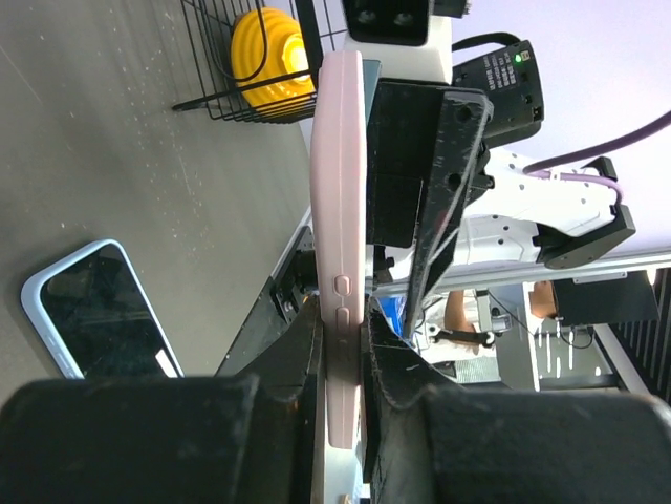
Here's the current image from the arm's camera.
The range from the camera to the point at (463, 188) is 21.9 cm.
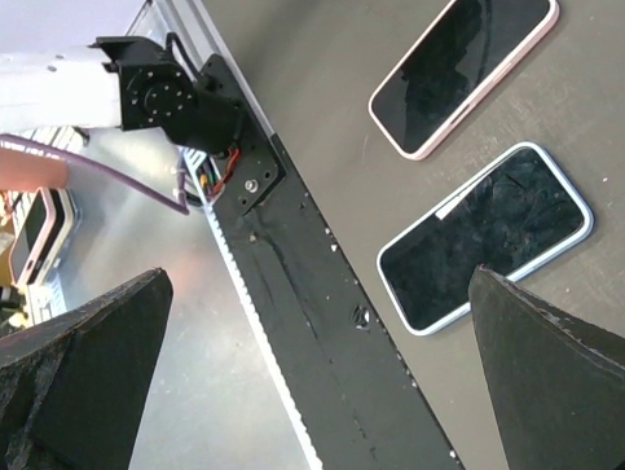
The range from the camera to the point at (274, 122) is 51.7 cm.
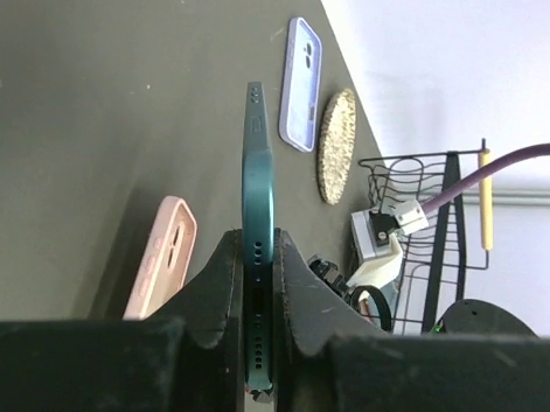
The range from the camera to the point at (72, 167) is 26.8 cm.
